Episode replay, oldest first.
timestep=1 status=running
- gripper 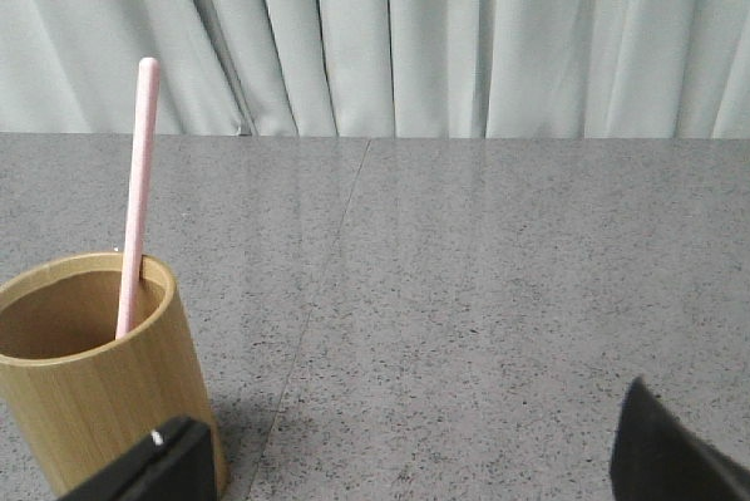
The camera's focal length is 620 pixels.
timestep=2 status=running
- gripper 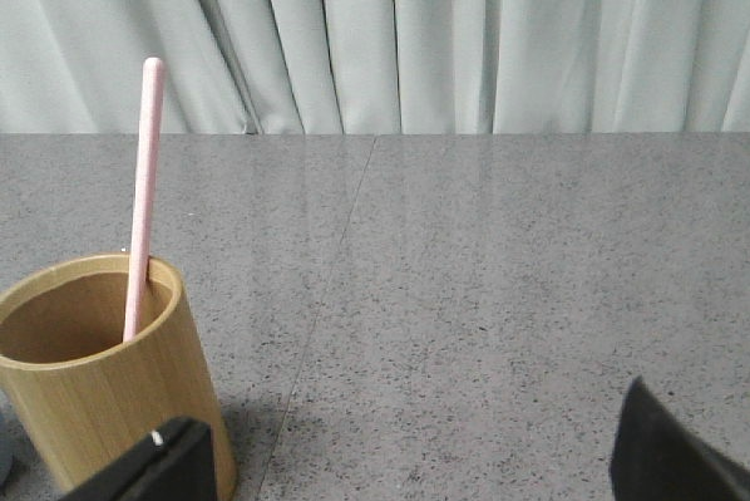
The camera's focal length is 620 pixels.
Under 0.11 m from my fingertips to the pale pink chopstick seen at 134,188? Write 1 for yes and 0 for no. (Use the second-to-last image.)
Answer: 0
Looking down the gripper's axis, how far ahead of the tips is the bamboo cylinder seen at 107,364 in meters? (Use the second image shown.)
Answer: 0.116 m
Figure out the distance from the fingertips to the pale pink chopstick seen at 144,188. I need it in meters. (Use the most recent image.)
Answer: 0.210 m
